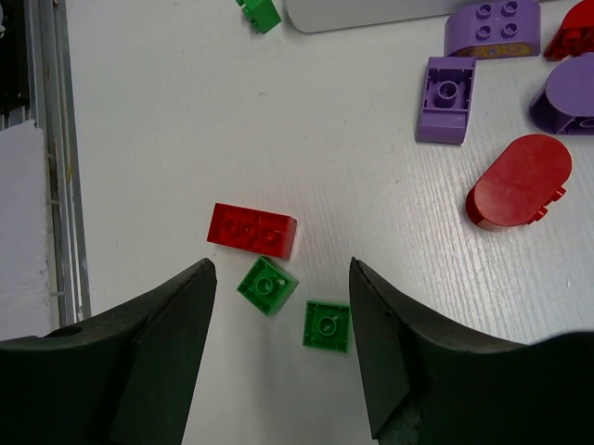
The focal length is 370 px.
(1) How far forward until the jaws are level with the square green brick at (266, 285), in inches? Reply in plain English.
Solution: Along the tool axis, the square green brick at (266, 285) sits beyond the tool tip by 2.4 in.
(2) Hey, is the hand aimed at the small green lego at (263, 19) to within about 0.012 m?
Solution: No
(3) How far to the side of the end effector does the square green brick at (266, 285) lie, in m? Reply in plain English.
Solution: I need to move sideways to line up with the square green brick at (266, 285), and the move is 0.017 m left.
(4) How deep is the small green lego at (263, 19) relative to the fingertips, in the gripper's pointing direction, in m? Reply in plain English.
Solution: The approach depth from the fingertips to the small green lego at (263, 19) is about 0.249 m.
